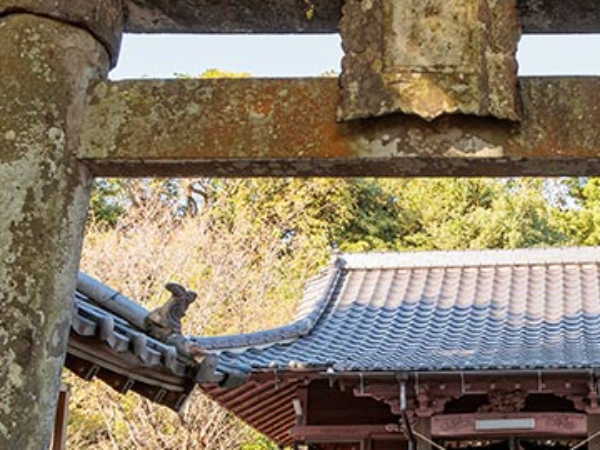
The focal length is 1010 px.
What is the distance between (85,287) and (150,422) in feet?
46.5

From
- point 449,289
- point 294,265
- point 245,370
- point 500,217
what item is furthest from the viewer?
point 500,217

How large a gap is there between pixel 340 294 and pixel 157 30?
41.5ft

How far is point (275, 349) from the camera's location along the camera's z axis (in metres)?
13.3

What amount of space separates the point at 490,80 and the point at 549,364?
8.90 metres

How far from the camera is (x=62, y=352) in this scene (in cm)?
321

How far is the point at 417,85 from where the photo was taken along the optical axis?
3.20m

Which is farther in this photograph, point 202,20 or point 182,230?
point 182,230

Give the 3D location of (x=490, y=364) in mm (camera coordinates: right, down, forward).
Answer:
(2239, 1635, 11640)

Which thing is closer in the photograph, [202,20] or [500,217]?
[202,20]

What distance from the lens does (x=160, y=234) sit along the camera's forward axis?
21.1 m

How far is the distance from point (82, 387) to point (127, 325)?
15105 millimetres

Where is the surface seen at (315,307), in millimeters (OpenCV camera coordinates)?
(258, 1234, 15179)

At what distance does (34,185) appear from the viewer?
3.19 meters

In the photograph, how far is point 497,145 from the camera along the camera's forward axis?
315 cm

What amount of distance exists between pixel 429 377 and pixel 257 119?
9.09 meters

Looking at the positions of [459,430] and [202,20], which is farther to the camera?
[459,430]

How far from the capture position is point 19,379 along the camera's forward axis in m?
2.98

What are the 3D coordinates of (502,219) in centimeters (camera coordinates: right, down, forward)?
(604, -18, 2966)

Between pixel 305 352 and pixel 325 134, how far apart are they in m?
9.91

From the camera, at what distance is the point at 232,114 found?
335cm

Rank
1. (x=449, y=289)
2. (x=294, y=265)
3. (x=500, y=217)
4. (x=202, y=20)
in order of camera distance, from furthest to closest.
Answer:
1. (x=500, y=217)
2. (x=294, y=265)
3. (x=449, y=289)
4. (x=202, y=20)

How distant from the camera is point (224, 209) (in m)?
24.9
